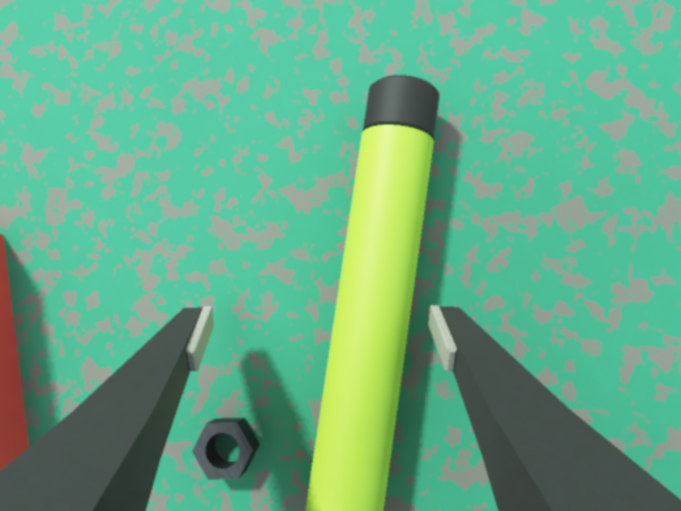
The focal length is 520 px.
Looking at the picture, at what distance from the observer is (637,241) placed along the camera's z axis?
123 millimetres

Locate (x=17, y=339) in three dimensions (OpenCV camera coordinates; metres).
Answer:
(-0.087, 0.023, 0.136)

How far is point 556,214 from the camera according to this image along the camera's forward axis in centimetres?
12.6

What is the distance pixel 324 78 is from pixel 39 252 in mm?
90

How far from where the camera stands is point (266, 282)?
13.1 cm

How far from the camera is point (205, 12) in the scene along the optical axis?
143 millimetres

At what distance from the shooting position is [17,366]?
13.5 centimetres

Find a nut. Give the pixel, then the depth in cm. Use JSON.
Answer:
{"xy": [210, 452], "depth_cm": 12.3}

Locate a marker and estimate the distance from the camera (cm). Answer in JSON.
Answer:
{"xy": [372, 312], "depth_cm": 11.0}

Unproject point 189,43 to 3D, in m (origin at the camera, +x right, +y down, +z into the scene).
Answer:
(-0.041, -0.058, 0.142)

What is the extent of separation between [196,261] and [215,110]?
0.134 feet

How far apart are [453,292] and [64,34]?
0.425 ft

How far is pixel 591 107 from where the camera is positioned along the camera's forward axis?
0.420 ft

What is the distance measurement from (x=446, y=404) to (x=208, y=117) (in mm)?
95

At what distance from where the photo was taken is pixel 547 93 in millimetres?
130

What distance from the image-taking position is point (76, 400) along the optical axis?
13.2 centimetres
